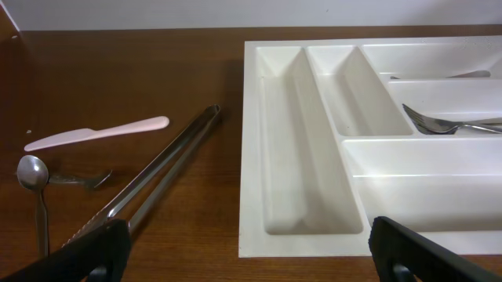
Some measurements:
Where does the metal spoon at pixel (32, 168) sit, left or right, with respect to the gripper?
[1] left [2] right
[1] left
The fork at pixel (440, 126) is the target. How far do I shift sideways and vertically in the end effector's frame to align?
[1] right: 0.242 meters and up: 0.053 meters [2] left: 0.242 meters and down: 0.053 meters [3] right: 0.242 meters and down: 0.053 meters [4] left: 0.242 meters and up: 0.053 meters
[3] right: 0.242 meters and down: 0.053 meters
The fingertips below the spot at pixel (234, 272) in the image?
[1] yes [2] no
[2] no
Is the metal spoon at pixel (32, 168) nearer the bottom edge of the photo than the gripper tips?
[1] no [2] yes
[1] no
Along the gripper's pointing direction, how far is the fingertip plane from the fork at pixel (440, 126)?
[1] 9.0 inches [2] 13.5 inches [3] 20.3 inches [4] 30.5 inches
[1] 9.0 inches
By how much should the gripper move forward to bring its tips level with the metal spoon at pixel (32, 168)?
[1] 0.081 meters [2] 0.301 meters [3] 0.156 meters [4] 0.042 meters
[3] 0.156 meters
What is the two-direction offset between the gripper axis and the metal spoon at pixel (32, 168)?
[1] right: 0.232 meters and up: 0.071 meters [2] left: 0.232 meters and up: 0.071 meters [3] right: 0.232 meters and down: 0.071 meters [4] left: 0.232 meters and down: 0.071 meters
[4] left: 0.232 meters and down: 0.071 meters
